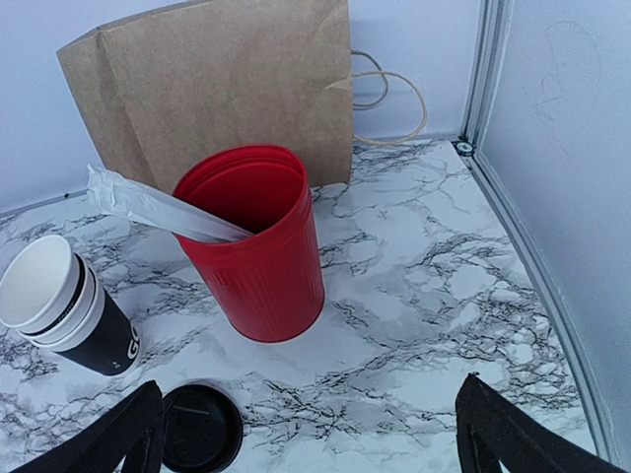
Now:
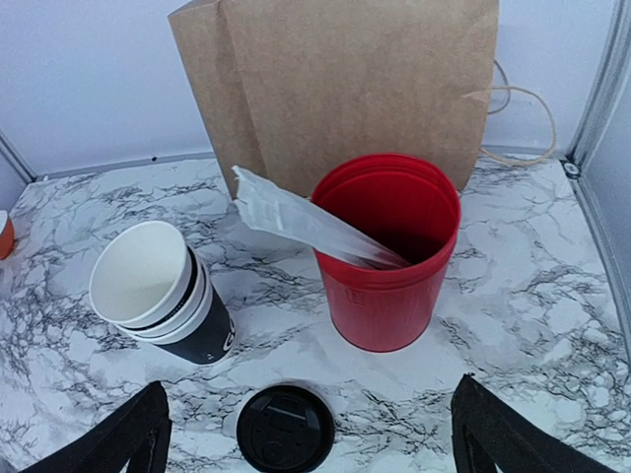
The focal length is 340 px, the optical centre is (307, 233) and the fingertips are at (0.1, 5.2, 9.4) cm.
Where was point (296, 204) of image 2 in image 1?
[134, 187]
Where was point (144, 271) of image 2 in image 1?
[36, 280]
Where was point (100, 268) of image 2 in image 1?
[3, 284]
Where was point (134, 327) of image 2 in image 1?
[31, 332]
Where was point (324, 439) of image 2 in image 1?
[231, 431]
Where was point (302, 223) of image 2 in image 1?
[138, 201]
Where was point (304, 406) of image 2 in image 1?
[205, 401]
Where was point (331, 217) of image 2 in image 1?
[181, 202]
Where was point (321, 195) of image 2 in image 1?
[187, 193]
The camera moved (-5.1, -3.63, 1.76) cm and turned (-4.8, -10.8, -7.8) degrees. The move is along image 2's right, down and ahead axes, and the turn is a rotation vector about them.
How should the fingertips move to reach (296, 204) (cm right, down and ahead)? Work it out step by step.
In image 1: (134, 187)
Lens distortion: too large to triangulate
Depth ≈ 16.3 cm
Right of the camera = (x - centre x) · depth / focal length = (296 - 307) · 16.3 / 340 = -0.5 cm
Down from the camera = (y - centre y) · depth / focal length = (204 - 233) · 16.3 / 340 = -1.4 cm
From the fingertips = (right, down, depth) - fingertips = (-0.5, -1.4, 16.3) - (0.1, 5.2, 9.4) = (-0.6, -6.6, 6.9) cm
Between the fingers? no
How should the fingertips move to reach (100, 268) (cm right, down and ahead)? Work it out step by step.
In image 1: (3, 284)
Lens distortion: large, but it has little effect on this depth
With the camera's turn undone = (3, 284) rotated by (4.8, 10.8, 7.8) degrees = (102, 218)
Shift in y = 218 - 268 = -50 px
Pixels from centre = 218 - 233 = -15 px
Depth = (focal length · move down - pixels from centre · move ahead) / shift = (340 · (-3.63) - (-15) · 1.76) / (-50) = (-1234.2 - (-26.4)) / (-50) = -1207.8 / (-50) = 24.2 cm
Right of the camera ≈ -16.9 cm
Down from the camera ≈ 2.8 cm
From the fingertips = (right, down, depth) - fingertips = (-16.9, 2.8, 24.2) - (0.1, 5.2, 9.4) = (-17.0, -2.4, 14.8) cm
Between the fingers? no
